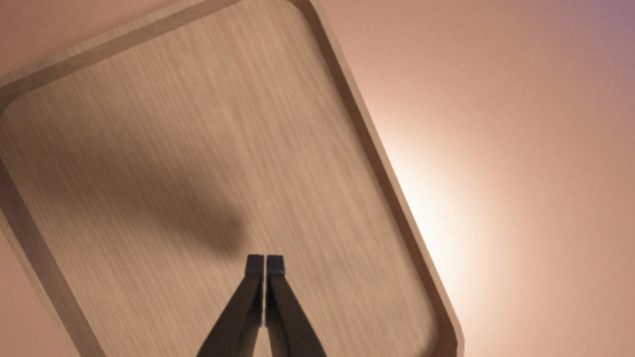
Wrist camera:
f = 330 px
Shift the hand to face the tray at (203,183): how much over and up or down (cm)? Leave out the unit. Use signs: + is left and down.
3.8, -4.5
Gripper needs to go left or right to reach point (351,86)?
right
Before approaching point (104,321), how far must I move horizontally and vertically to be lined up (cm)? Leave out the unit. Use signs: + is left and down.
9.7, 3.8
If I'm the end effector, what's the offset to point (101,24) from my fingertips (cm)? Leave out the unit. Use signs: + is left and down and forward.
9.7, -13.9, 4.0
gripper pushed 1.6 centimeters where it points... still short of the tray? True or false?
true
